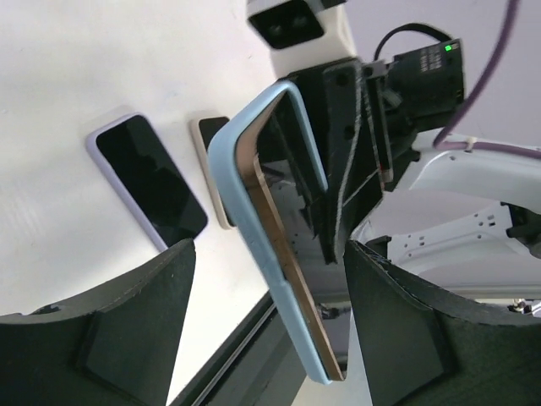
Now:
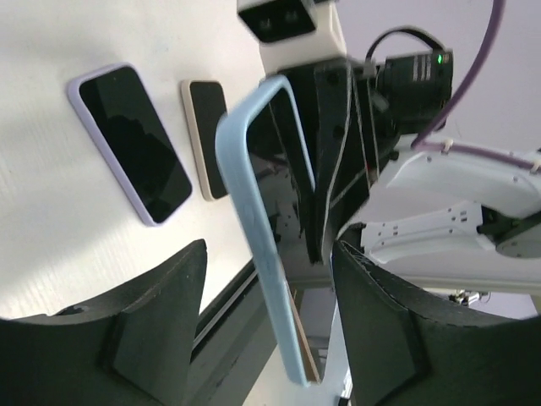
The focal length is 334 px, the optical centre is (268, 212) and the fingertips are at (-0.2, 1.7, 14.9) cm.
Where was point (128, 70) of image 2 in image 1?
[139, 118]
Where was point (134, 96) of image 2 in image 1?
[146, 140]
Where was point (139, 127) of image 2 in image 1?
[152, 162]
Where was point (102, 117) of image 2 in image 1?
[117, 161]
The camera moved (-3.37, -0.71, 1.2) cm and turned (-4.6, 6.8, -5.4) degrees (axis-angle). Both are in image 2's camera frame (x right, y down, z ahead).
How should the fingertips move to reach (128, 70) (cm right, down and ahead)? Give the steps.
Match in image 1: (139, 118)
Lens distortion: small
Without the rotation = (139, 118) rotated by (4.6, -6.8, 5.4) degrees = (98, 67)
Parallax in x = 98 − 128 = -30 px
Pixels from centre = 98 − 268 = -170 px
Depth = (focal length × move right − pixels from centre × move ahead) ÷ parallax = (334 × (-3.37) − (-170) × 1.2) ÷ (-30) = (-1125.58 − (-204)) ÷ (-30) = -921.58 ÷ (-30) = 30.7 cm
Right of the camera = (x − centre x) × depth ÷ focal length = (128 − 268) × 30.7 ÷ 334 = -12.9 cm
Down from the camera = (y − centre y) × depth ÷ focal length = (70 − 212) × 30.7 ÷ 334 = -13.1 cm
From the fingertips = (right, down, depth) − fingertips = (-12.9, -13.1, 30.7) − (-0.2, 1.7, 14.9) = (-12.7, -14.8, 15.8) cm
Between the fingers? no
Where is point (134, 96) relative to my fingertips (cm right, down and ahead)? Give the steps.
Match in image 1: (146, 140)
Lens distortion: small
Without the rotation = (146, 140) rotated by (4.6, -6.8, 5.4) degrees = (105, 93)
Parallax in x = 105 − 134 = -29 px
Pixels from centre = 105 − 268 = -163 px
Depth = (focal length × move right − pixels from centre × move ahead) ÷ parallax = (334 × (-3.37) − (-163) × 1.2) ÷ (-29) = (-1125.58 − (-195.6)) ÷ (-29) = -929.98 ÷ (-29) = 32.1 cm
Right of the camera = (x − centre x) × depth ÷ focal length = (134 − 268) × 32.1 ÷ 334 = -12.9 cm
Down from the camera = (y − centre y) × depth ÷ focal length = (96 − 212) × 32.1 ÷ 334 = -11.1 cm
From the fingertips = (right, down, depth) − fingertips = (-12.9, -11.1, 32.1) − (-0.2, 1.7, 14.9) = (-12.7, -12.8, 17.2) cm
Between the fingers? no
